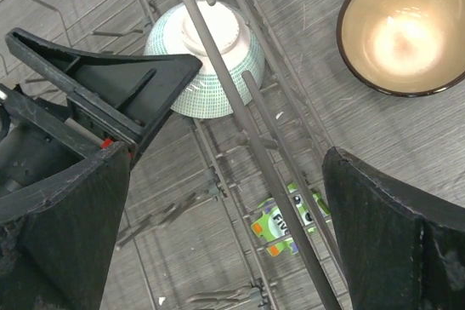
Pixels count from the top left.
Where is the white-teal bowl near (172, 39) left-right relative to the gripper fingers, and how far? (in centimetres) left: 4.4 cm
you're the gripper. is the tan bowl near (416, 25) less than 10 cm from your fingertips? no
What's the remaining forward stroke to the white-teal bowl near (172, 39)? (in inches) about 5.9 in
